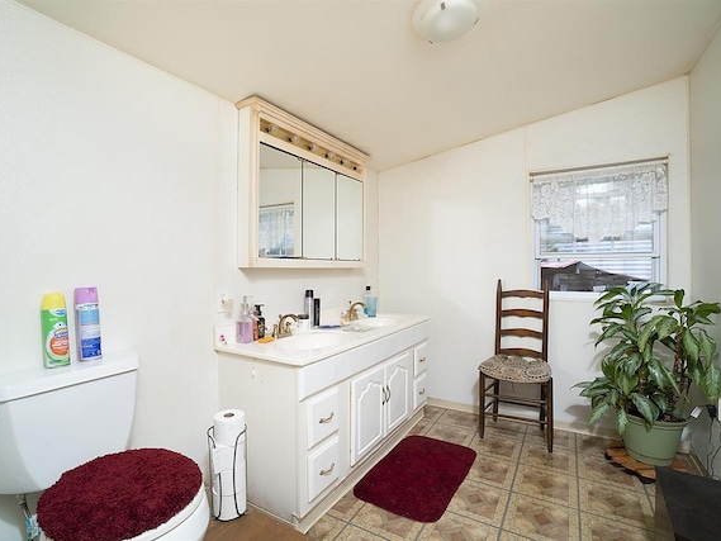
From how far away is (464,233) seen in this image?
112 inches

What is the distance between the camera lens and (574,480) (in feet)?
6.34

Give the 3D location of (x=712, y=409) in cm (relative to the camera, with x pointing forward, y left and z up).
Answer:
(181, -185, -73)

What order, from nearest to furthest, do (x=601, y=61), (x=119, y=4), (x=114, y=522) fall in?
(x=114, y=522)
(x=119, y=4)
(x=601, y=61)

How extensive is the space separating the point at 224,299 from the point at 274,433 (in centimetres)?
70

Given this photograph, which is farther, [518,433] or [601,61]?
[518,433]

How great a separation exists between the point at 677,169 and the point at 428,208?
1.65 m

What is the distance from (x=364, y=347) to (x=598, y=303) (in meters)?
1.76

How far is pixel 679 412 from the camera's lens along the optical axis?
2.15 metres

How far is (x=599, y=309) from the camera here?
95.9 inches

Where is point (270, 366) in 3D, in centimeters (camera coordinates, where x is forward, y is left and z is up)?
(155, 41, -44)

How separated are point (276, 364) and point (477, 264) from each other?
1.89m

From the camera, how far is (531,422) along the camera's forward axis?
2.39m

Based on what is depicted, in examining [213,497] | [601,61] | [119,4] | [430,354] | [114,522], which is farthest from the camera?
[430,354]

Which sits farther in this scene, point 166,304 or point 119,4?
point 166,304

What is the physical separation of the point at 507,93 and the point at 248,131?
5.22 feet

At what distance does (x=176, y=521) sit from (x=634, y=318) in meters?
2.46

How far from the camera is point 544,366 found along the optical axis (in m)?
2.37

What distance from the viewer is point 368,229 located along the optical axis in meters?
3.06

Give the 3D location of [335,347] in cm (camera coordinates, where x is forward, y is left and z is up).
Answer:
(169, 12, -38)

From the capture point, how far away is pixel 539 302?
2.60 m

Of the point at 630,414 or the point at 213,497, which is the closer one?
the point at 213,497

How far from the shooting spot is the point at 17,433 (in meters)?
0.99
